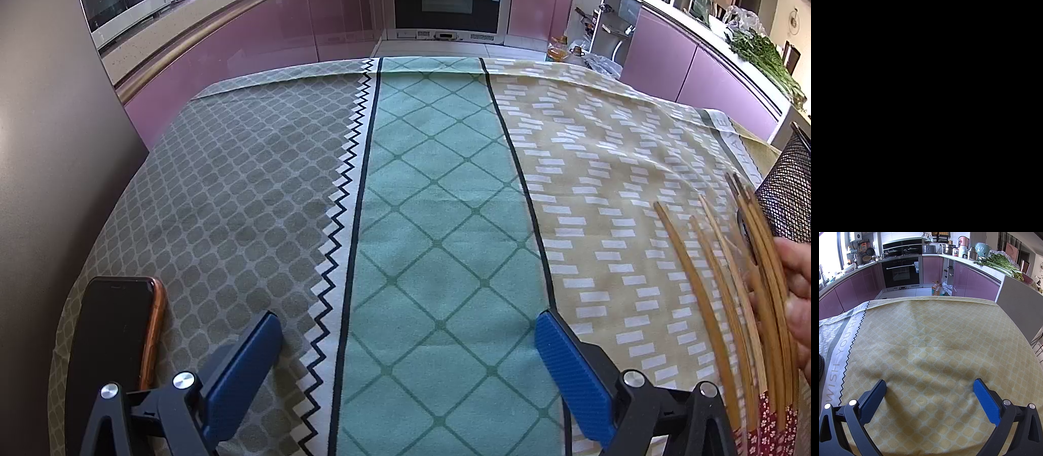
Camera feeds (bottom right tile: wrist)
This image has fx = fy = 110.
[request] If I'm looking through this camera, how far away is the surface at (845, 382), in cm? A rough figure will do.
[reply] Maybe 10 cm.
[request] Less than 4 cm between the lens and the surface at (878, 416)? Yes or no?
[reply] No.
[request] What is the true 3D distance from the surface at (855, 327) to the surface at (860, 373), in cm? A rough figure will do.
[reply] I'd say 11 cm.
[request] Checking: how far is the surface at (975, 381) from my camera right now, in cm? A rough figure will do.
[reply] Somewhere near 10 cm.
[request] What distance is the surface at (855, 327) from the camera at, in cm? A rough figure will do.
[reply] Maybe 17 cm.
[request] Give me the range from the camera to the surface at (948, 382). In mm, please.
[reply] Roughly 107 mm from the viewpoint.
